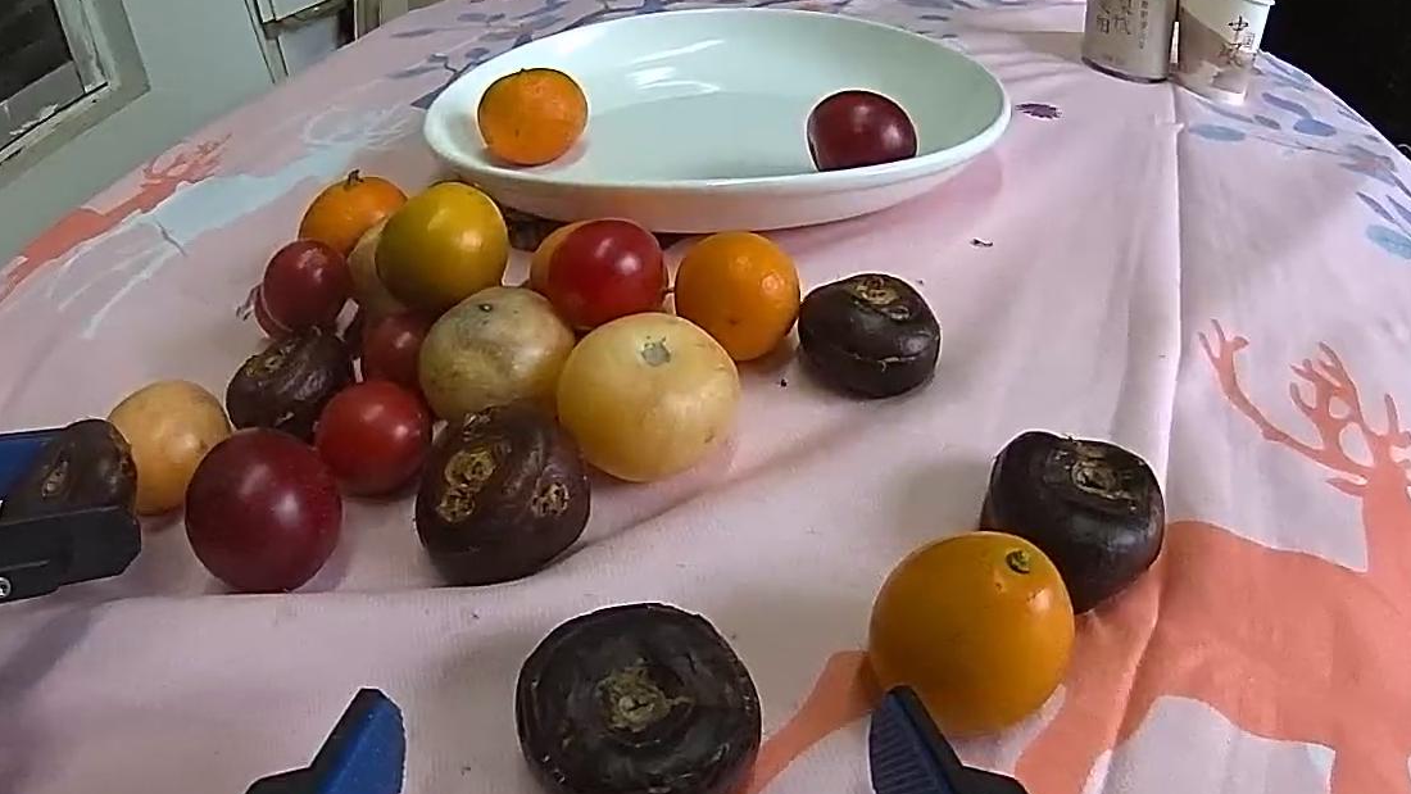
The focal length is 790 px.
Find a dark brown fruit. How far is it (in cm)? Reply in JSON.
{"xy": [638, 712], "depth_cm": 12.3}
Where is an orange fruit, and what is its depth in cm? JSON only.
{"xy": [972, 626], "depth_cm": 12.0}
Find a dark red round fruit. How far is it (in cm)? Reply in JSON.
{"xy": [261, 498], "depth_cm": 16.4}
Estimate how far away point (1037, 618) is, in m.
0.118
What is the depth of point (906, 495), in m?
0.178
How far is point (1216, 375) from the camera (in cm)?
19.4
